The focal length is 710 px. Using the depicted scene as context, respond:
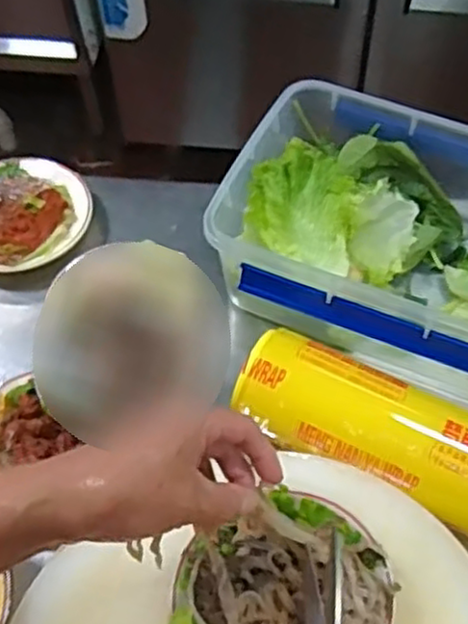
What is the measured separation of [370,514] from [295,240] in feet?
0.873

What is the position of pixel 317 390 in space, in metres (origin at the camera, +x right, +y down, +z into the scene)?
(0.067, 0.063, 0.562)

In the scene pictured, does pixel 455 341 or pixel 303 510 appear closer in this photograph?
pixel 303 510

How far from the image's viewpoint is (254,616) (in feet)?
1.495

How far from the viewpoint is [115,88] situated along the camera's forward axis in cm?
146.4

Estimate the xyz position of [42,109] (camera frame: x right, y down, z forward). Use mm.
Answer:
(-430, -458, 1723)

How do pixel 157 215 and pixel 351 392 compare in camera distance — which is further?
pixel 157 215

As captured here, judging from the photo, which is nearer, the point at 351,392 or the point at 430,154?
the point at 351,392

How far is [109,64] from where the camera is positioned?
4.713 ft

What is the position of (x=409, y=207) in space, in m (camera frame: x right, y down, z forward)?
(0.172, -0.101, 0.690)

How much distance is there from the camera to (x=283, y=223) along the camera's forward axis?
67.1 cm

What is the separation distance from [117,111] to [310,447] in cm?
114.5

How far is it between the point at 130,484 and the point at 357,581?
0.646ft

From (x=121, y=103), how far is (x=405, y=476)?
1.192 meters

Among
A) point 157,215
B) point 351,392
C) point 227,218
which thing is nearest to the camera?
point 351,392

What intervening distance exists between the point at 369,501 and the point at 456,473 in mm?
70

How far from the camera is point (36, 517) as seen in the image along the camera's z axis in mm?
320

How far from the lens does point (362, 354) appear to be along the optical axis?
0.690 meters

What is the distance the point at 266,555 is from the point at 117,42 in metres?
1.178

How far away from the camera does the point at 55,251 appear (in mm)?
720

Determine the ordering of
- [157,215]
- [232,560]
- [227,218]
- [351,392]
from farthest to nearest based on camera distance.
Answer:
1. [157,215]
2. [227,218]
3. [351,392]
4. [232,560]

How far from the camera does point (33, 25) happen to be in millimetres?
1358

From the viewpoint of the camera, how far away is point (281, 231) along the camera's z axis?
2.196 ft
